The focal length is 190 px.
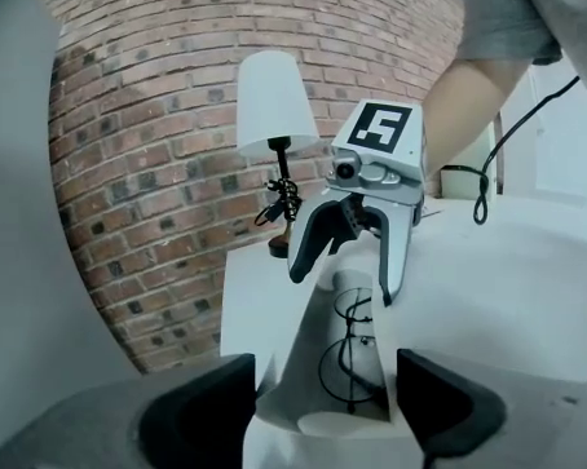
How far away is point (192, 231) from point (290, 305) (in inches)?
15.74

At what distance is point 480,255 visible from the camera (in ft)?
0.70

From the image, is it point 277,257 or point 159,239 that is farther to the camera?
point 159,239

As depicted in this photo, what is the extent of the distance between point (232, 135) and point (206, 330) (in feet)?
1.87

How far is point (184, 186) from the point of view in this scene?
0.48 meters

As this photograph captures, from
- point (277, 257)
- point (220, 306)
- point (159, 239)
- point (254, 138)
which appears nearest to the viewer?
point (254, 138)

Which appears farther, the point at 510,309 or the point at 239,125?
the point at 239,125

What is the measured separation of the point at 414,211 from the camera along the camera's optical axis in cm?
18.2

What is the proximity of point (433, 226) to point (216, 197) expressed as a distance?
0.54 metres

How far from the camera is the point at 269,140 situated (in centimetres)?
36.7

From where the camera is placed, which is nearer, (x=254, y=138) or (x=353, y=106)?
(x=254, y=138)

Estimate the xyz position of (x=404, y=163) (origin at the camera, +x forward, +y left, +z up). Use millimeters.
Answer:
(152, -95, 66)

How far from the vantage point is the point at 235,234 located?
54.6cm

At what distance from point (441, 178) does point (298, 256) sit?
2.931 ft

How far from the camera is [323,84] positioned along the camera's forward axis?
0.54 m

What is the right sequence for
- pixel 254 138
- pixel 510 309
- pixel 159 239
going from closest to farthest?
pixel 510 309, pixel 254 138, pixel 159 239

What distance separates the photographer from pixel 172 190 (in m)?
0.47

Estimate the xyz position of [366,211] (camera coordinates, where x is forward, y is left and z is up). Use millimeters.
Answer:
(191, -74, 25)

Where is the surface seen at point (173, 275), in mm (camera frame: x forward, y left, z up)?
(509, 335, -106)

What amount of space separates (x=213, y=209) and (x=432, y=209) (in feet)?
2.17

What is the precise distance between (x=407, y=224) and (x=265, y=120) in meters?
0.28

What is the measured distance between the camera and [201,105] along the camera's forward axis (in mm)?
456

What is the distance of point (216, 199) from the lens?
1.691 feet
